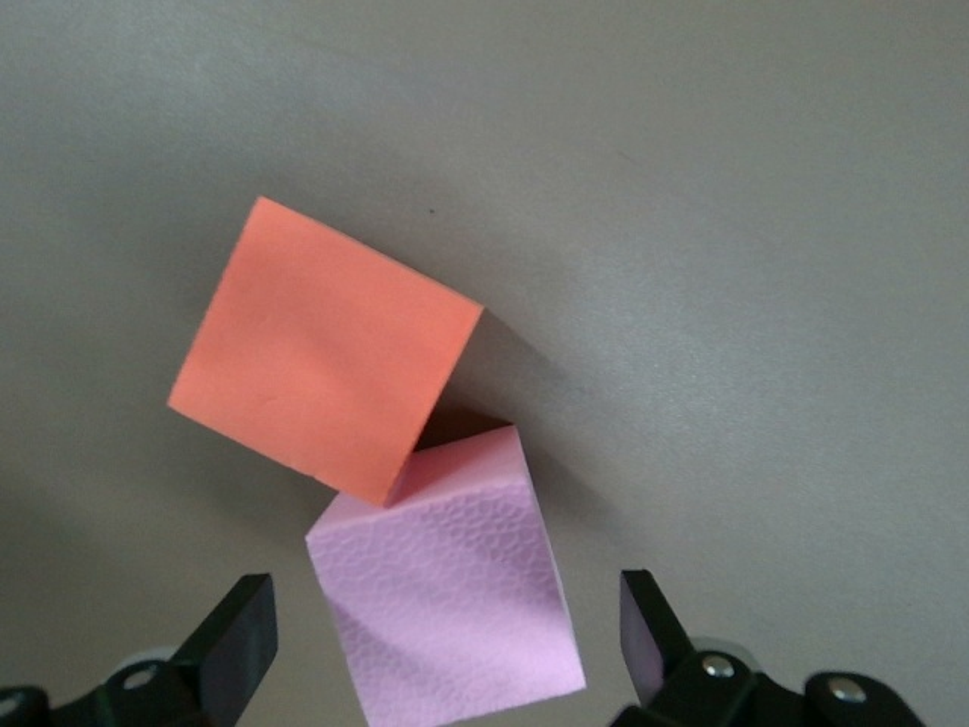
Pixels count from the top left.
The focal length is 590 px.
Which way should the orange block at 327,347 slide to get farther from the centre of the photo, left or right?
left

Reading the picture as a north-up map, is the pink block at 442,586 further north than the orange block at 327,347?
no

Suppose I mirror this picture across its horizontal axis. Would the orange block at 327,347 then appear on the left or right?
left

